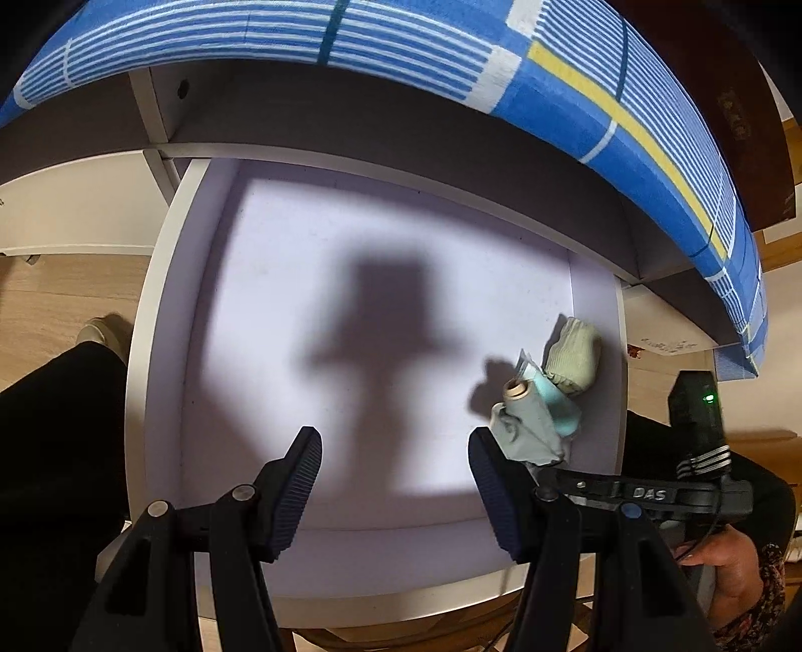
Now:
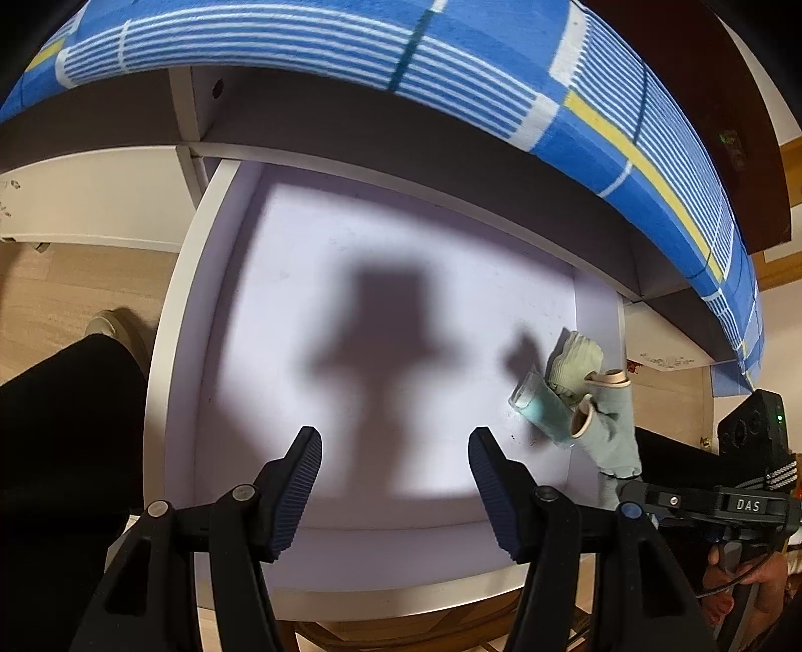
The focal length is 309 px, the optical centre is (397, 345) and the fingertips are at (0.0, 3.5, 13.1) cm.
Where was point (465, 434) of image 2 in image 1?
[465, 433]
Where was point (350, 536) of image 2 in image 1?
[350, 536]
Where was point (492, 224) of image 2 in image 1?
[478, 207]
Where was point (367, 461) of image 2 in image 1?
[366, 459]
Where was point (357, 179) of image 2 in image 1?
[330, 168]
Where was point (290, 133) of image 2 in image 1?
[258, 127]
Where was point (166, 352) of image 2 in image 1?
[142, 351]
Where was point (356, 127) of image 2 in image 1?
[325, 114]
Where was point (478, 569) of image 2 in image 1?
[480, 570]
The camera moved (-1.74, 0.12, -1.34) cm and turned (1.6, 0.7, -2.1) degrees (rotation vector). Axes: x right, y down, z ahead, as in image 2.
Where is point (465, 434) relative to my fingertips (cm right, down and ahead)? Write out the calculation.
Match in image 1: (465, 433)
Lens distortion: too large to triangulate
Depth: about 32.4 cm
Right of the camera: about 7.5 cm
Down from the camera: about 9.8 cm
From the fingertips = (right, down, depth) - fingertips = (7.5, 9.8, 32.4) - (0.0, 3.5, 13.1) = (7.5, 6.3, 19.3) cm
Between the fingers? no
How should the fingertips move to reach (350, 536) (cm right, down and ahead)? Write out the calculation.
Match in image 1: (350, 536)
Lens distortion: too large to triangulate
Depth: about 25.1 cm
Right of the camera: about -4.4 cm
Down from the camera: about 18.2 cm
From the fingertips = (right, down, depth) - fingertips = (-4.4, 18.2, 25.1) - (0.0, 3.5, 13.1) = (-4.4, 14.7, 12.0) cm
Between the fingers? no
